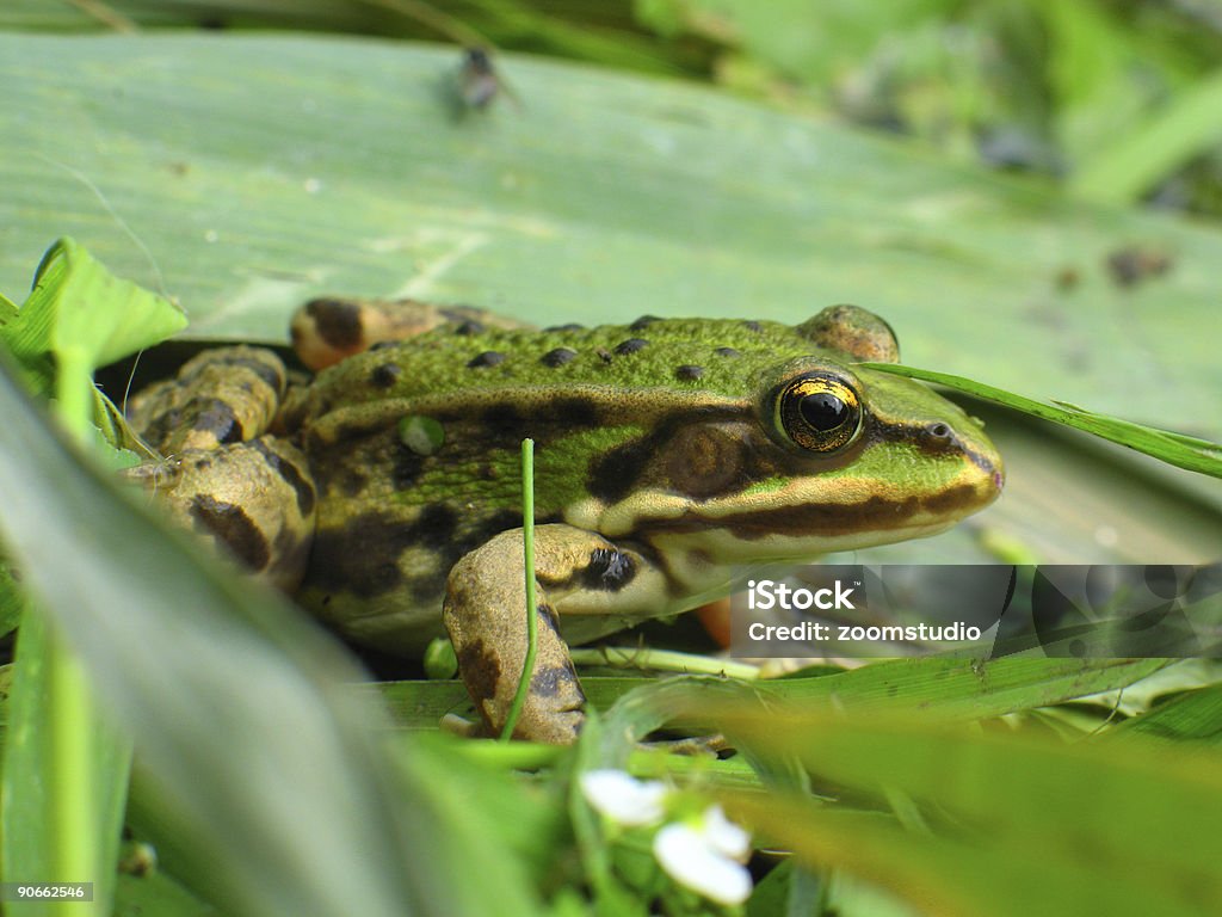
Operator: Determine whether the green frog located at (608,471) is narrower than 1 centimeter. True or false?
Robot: False
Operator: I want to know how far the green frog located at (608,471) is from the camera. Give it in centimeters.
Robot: It's about 12.3 centimeters away.
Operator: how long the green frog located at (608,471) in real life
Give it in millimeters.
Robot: I'd put the green frog located at (608,471) at 68 millimeters.
